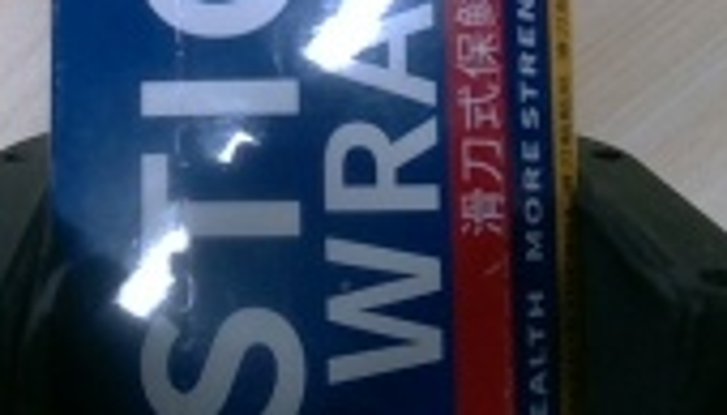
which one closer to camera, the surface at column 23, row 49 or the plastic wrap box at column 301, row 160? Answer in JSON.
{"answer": "plastic wrap box at column 301, row 160"}
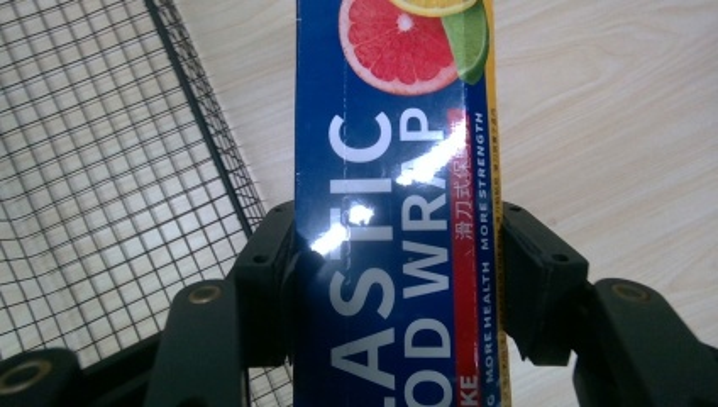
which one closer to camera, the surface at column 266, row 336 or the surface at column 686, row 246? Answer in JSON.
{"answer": "surface at column 266, row 336"}
